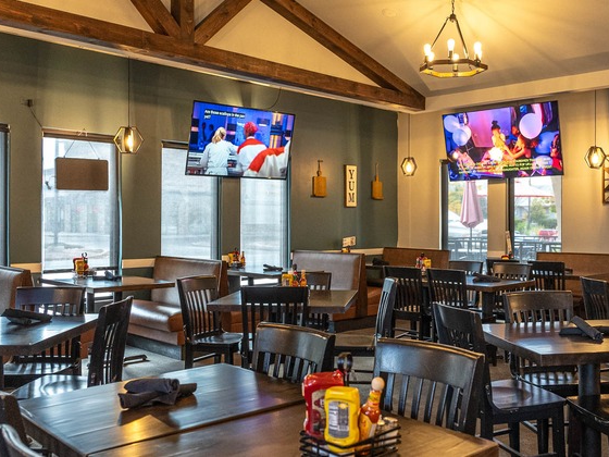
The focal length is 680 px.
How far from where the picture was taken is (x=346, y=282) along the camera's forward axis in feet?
26.7

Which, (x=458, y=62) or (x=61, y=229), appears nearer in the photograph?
(x=458, y=62)

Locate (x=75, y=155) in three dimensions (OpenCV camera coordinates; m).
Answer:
(-2.45, -0.79, 7.47)

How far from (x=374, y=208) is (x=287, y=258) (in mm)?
1844

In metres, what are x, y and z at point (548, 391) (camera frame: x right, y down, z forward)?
(1.27, 0.85, 3.46)

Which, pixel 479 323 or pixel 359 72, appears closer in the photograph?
pixel 479 323

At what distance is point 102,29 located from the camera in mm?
6222

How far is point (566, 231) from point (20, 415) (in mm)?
8239

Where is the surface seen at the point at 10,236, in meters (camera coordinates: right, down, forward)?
(-2.92, 0.08, 6.99)

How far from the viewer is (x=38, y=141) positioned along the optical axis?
7.16 metres

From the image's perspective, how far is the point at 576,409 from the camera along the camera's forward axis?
3.08m

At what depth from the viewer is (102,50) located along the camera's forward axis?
21.9 feet

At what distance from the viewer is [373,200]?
10428 millimetres

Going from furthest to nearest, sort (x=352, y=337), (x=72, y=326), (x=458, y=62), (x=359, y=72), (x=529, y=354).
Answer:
(x=359, y=72), (x=458, y=62), (x=352, y=337), (x=72, y=326), (x=529, y=354)

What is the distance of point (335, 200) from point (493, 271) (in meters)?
3.53

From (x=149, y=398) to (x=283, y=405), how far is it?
0.45 metres

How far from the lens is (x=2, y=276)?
19.3 ft

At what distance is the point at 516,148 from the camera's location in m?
8.98

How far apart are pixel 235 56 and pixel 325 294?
3249 millimetres

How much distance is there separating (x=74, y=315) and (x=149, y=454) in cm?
271

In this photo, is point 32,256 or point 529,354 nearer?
point 529,354

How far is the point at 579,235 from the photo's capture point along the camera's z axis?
8714 millimetres

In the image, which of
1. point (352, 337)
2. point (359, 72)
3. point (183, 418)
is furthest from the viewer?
point (359, 72)
